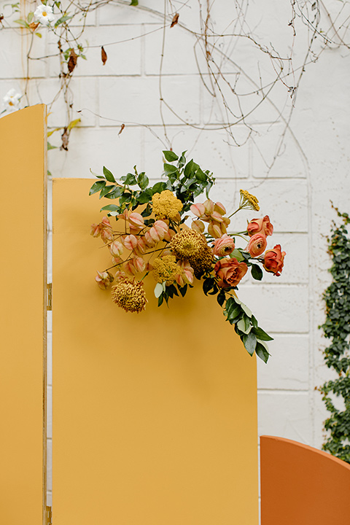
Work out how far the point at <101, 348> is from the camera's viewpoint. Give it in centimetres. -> 128.4cm
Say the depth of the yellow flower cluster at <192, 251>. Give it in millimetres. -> 1152mm
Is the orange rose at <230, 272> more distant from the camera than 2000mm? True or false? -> False
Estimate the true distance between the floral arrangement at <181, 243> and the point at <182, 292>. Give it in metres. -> 0.158m
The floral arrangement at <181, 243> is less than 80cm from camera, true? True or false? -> False
